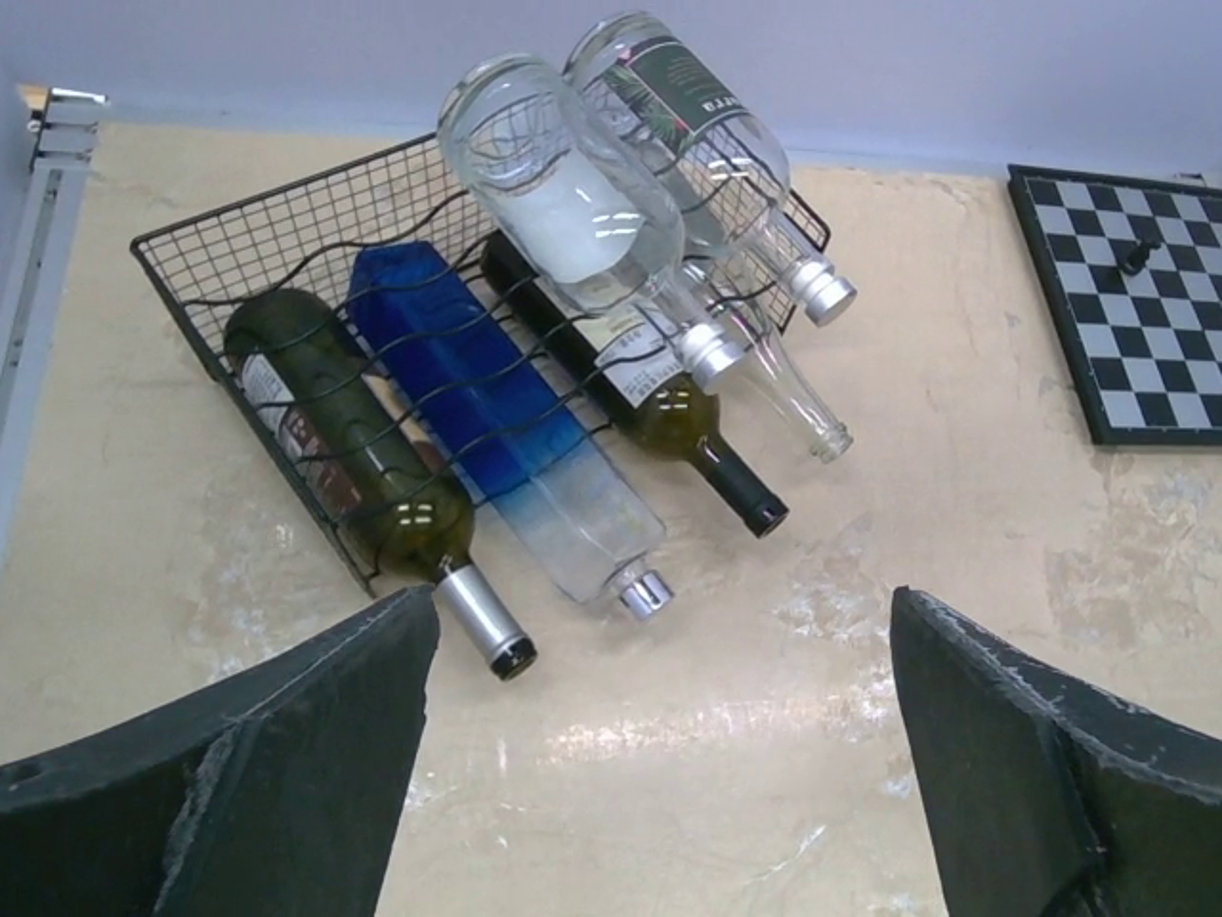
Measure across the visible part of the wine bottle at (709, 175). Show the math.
Physical size ≈ 7.8 cm
Edges: (676, 200), (770, 132)
Size in pixels = √((770 - 676)² + (200 - 132)²) = 116 px
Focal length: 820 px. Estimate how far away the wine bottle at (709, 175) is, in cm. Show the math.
Distance from the camera = focal length · physical size / size in pixels = 820 · 7.8 / 116 = 55.1 cm
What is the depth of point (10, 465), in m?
0.52
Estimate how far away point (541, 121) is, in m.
0.51
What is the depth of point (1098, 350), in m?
0.74
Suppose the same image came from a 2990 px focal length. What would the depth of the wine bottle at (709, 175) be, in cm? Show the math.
Distance from the camera = focal length · physical size / size in pixels = 2990 · 7.8 / 116 = 201.1 cm
